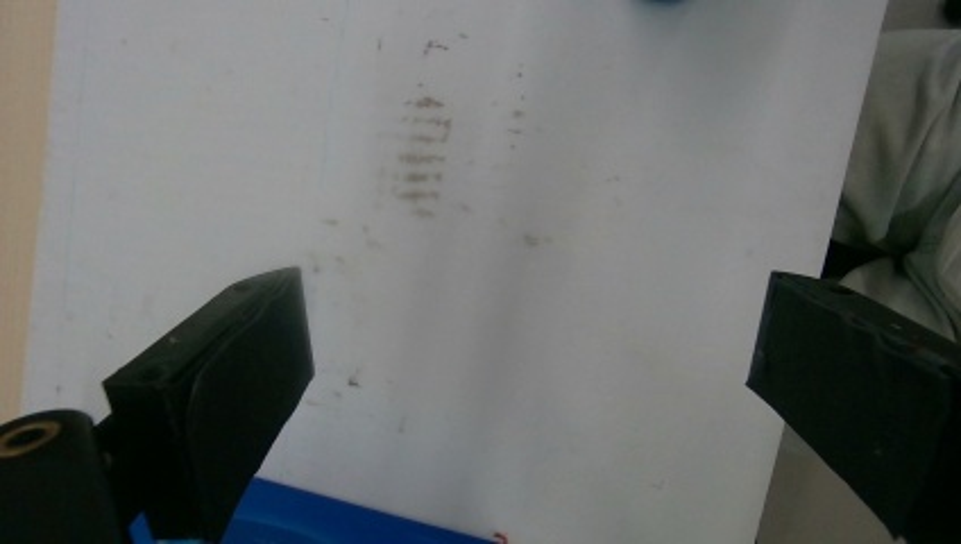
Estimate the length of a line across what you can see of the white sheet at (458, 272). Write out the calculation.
Real span ≈ 50.0 cm
Edges: (37, 272), (817, 272)
Span in the image = 817 - 37 = 780 px
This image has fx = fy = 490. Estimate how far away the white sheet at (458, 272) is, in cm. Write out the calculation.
Distance from the camera = focal length · real span / span in the image = 490 · 50.0 / 780 = 31.4 cm
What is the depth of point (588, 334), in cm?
28.8
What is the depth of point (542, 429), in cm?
29.5
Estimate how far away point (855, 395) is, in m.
0.07
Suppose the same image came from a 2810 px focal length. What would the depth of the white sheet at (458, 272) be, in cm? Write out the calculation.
Distance from the camera = focal length · real span / span in the image = 2810 · 50.0 / 780 = 180.1 cm
